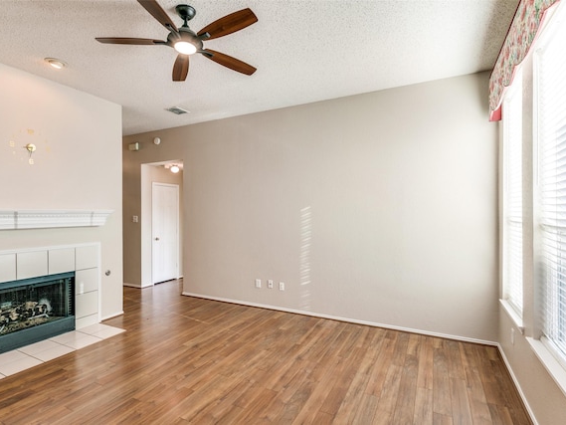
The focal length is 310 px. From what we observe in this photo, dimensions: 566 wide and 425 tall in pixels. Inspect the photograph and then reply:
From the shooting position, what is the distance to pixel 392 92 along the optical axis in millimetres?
3844

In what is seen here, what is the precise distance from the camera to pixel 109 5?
2.27 m

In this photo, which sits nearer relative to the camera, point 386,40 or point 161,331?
point 386,40

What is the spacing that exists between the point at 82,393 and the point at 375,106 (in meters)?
4.20

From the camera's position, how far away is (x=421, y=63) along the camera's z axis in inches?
127

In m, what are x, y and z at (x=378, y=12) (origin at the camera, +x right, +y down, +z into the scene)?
(0.73, -1.54, 2.41)

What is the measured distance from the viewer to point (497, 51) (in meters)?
2.99

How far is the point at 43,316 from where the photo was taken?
138 inches

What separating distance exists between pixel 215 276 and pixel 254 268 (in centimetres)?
77

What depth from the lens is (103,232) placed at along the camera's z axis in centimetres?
411

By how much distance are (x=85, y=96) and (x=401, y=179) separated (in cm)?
410

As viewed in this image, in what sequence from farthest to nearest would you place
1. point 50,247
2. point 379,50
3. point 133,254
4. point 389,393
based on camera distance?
1. point 133,254
2. point 50,247
3. point 379,50
4. point 389,393

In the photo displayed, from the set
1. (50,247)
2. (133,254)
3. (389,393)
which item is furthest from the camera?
(133,254)

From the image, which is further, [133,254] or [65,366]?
[133,254]

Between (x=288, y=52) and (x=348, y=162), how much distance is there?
1.63 m

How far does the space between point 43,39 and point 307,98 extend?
2863 millimetres

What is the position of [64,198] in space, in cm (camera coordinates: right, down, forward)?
(-264, -17, 366)

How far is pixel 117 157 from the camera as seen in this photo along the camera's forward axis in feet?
14.0

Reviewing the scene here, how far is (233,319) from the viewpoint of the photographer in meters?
4.15

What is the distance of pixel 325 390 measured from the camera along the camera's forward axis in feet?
8.33

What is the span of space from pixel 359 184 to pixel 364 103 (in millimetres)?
1041

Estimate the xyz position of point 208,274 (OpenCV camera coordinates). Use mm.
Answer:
(-1250, 1029, 5143)

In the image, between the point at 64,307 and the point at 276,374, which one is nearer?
the point at 276,374
